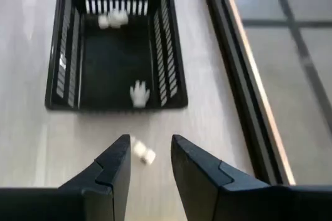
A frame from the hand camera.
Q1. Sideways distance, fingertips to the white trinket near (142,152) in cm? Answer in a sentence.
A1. Lining my fingers up with the white trinket near (142,152) takes a sideways move of 0.4cm to the left.

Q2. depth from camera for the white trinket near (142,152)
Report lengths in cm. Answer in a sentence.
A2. From the lens, the white trinket near (142,152) is about 20.1cm away.

